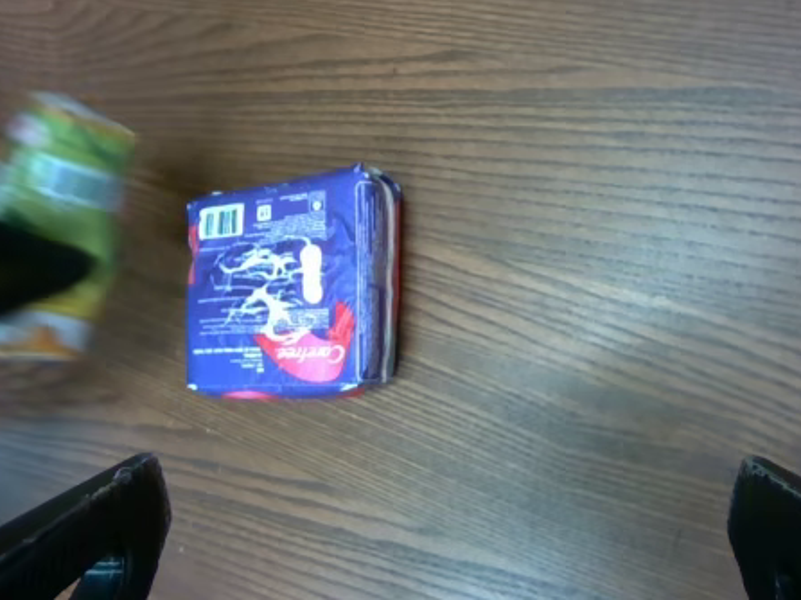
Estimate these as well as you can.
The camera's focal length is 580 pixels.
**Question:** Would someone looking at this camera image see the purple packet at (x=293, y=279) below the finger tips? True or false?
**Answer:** False.

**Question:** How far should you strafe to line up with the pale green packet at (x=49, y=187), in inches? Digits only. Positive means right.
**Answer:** -7.9

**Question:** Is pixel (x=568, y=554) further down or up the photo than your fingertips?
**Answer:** Down.

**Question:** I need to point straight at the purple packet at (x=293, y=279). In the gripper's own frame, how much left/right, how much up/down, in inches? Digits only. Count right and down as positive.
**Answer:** -3.3, 2.5

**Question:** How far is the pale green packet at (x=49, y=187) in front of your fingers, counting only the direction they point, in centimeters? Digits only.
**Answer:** 20.9

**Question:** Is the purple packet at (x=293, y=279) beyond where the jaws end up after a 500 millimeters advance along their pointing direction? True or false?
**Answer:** False.

